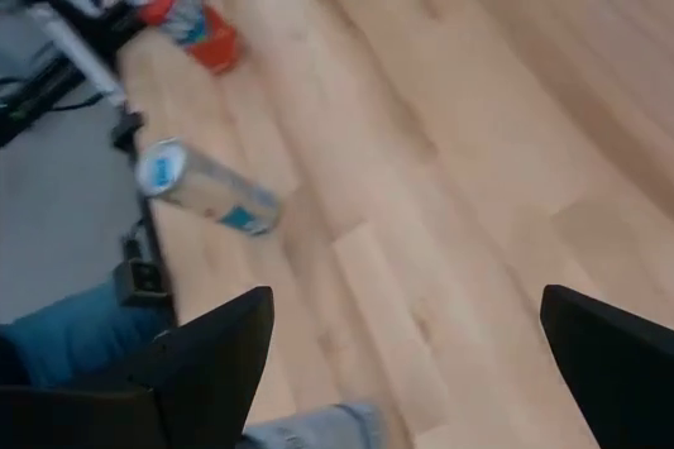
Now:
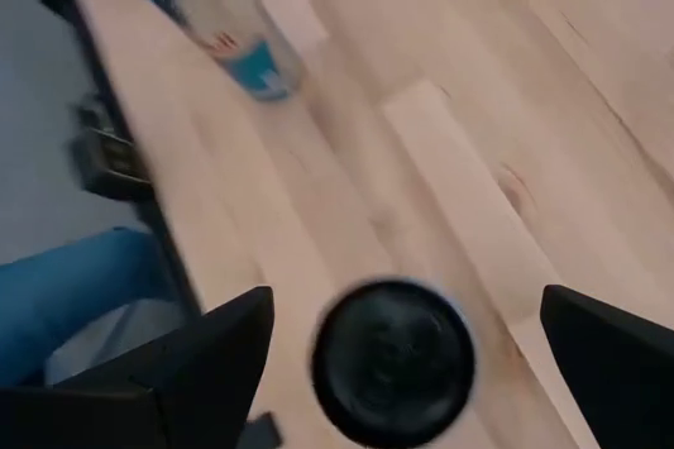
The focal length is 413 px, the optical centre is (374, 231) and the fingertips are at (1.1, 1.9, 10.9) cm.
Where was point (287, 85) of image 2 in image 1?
[267, 224]
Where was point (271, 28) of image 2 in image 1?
[248, 193]
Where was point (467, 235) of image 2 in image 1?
[387, 356]
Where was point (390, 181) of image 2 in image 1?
[334, 306]
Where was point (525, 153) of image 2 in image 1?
[435, 292]
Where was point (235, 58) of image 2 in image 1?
[223, 217]
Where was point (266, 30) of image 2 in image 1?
[243, 198]
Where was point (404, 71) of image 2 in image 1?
[352, 218]
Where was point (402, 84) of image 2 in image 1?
[349, 227]
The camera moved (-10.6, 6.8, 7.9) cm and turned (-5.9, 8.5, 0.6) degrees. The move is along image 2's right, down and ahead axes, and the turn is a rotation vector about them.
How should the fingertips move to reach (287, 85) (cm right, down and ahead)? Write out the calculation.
Match in image 1: (267, 224)
Lens distortion: small
Without the rotation = (267, 224) rotated by (5.9, -8.5, -0.6) degrees = (197, 181)
Parallax in y = 181 − 85 = 96 px
Pixels from centre = 181 − 231 = -50 px
Depth = (focal length × move down − pixels from centre × move ahead) / parallax = (413 × 6.8 − (-50) × 7.9) / 96 = (2808.4 − (-395)) / 96 = 3203.4 / 96 = 33.4 cm
Right of the camera = (x − centre x) × depth / focal length = (287 − 374) × 33.4 / 413 = -7.0 cm
Down from the camera = (y − centre y) × depth / focal length = (85 − 231) × 33.4 / 413 = -11.8 cm
From the fingertips = (right, down, depth) − fingertips = (-7.0, -11.8, 33.4) − (1.1, 1.9, 10.9) = (-8.1, -13.7, 22.5) cm
Is that point where the fingertips would close? no
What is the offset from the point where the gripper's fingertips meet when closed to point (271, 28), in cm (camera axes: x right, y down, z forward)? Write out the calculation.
Match in image 1: (248, 193)
Lens distortion: small
Without the rotation = (248, 193) rotated by (5.9, -8.5, -0.6) degrees = (174, 148)
Parallax in y = 148 − 28 = 120 px
Pixels from centre = 148 − 231 = -83 px
Depth = (focal length × move down − pixels from centre × move ahead) / parallax = (413 × 6.8 − (-83) × 7.9) / 120 = (2808.4 − (-655.7)) / 120 = 3464.1 / 120 = 28.9 cm
Right of the camera ≈ -7.3 cm
Down from the camera ≈ -14.4 cm
From the fingertips = (right, down, depth) − fingertips = (-7.3, -14.4, 28.9) − (1.1, 1.9, 10.9) = (-8.4, -16.3, 18.0) cm
Is that point where the fingertips would close? no
